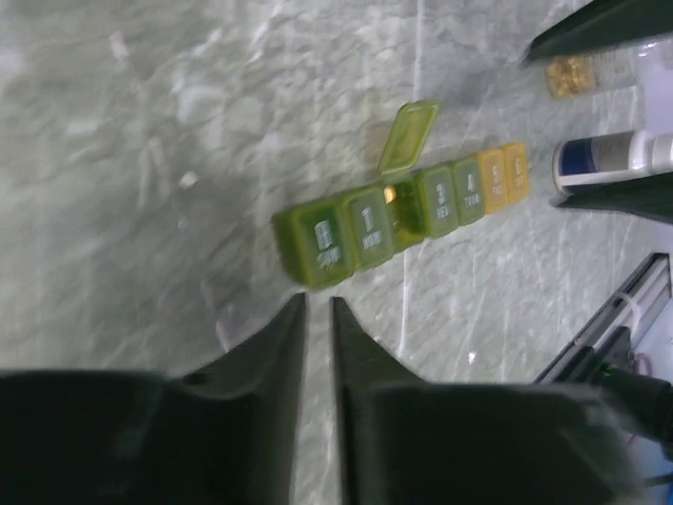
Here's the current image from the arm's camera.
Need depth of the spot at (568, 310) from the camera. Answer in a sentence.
That's 41.4 cm.
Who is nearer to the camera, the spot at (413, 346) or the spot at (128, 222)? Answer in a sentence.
The closer one is the spot at (128, 222).
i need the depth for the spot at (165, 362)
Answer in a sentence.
The spot at (165, 362) sits about 17.7 cm away.
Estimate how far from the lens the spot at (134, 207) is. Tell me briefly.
Depth: 16.6 cm.
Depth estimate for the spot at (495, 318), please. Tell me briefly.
About 33.3 cm.
